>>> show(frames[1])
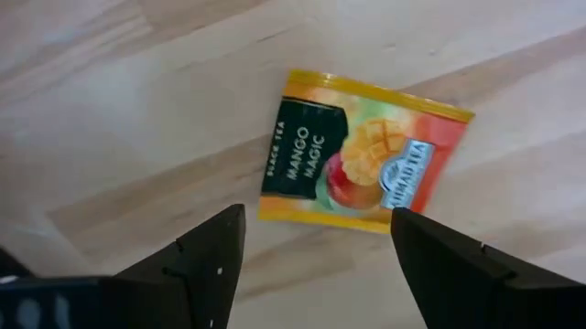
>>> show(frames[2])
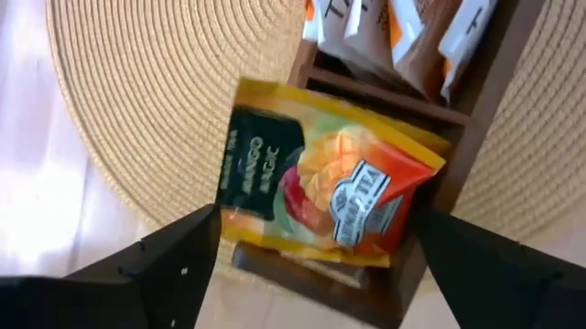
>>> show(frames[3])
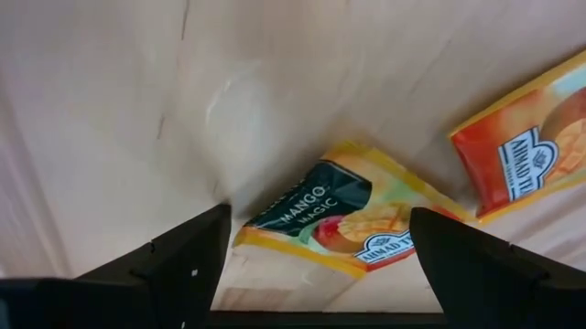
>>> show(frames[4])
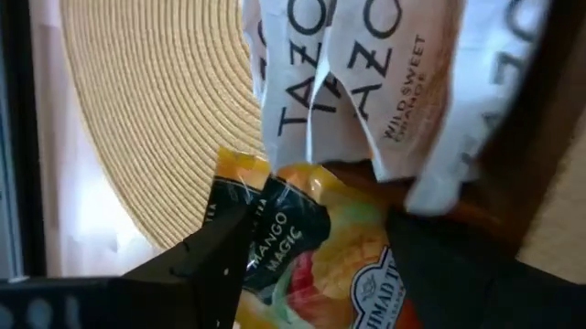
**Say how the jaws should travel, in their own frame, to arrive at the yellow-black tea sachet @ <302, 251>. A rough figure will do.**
1 cm to the left, then 1 cm down, then 1 cm back

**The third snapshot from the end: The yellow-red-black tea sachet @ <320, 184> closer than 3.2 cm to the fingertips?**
yep

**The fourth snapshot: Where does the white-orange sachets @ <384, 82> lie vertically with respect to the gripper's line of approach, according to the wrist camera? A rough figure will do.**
5 cm up

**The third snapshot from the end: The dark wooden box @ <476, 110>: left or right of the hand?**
right

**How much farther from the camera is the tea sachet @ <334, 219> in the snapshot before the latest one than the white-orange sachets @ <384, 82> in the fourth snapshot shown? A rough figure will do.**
4 cm

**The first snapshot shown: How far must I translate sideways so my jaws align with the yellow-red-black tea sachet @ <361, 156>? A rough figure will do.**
2 cm to the right

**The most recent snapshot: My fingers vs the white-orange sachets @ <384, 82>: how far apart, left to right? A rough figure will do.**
1 cm to the right

